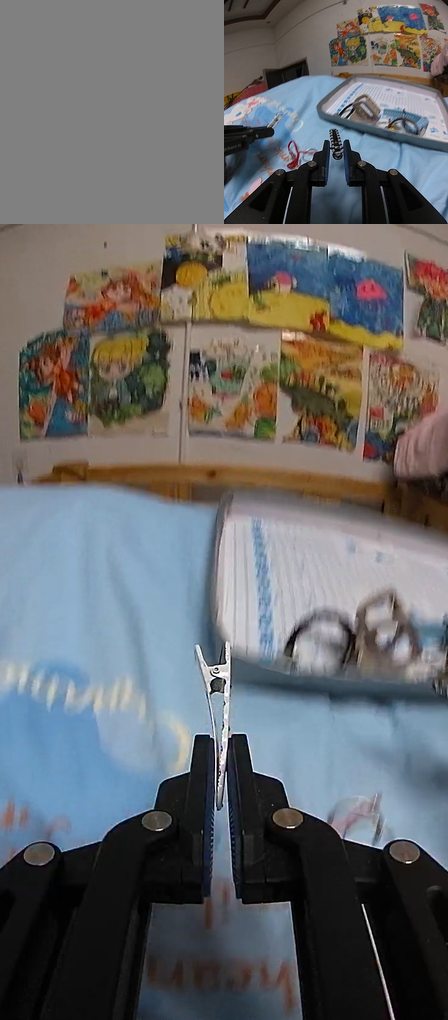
Checking the beige buckle @ <364, 107> against the black-and-white braided clip @ <335, 141>, the one with less depth is the black-and-white braided clip.
The estimated depth of the spot at pixel <338, 183> from the camera is 4.5 in.
The camera's distance to the spot at pixel <297, 128> comes out to 9.7 in.
Seen from the camera, the spot at pixel <354, 50> lies further off than the spot at pixel <402, 157> by about 35.6 in.
